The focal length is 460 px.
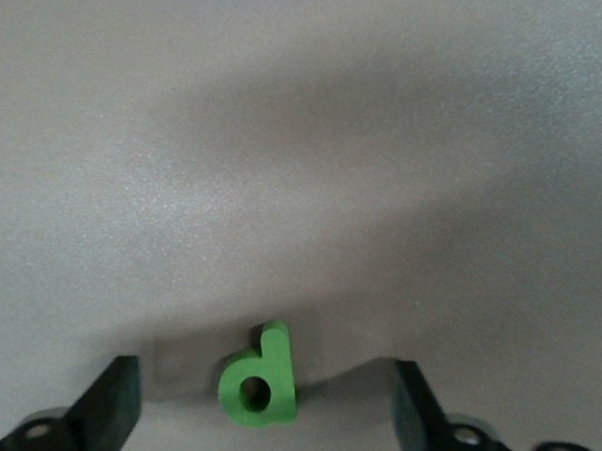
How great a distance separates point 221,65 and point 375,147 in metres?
0.05

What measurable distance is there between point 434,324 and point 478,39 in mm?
89

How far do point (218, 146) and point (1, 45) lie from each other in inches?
2.94

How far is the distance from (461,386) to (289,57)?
0.390ft

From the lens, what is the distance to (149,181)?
0.474 ft

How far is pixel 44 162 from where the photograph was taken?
5.68 inches

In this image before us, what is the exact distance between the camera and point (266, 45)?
13.8 cm

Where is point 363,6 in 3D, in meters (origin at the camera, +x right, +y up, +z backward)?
(0.019, 0.066, -0.135)

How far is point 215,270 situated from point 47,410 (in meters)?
0.07

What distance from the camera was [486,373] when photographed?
0.496 feet

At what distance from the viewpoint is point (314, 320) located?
0.493 ft

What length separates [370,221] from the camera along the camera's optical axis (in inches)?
5.70

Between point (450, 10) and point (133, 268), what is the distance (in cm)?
12.7

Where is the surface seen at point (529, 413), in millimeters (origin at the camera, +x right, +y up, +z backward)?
(75, -62, -153)

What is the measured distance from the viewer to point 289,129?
0.14 meters

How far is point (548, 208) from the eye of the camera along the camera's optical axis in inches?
5.63

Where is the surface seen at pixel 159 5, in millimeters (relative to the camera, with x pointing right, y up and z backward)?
(-43, 67, -137)

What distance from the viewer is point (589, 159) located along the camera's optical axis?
0.461ft
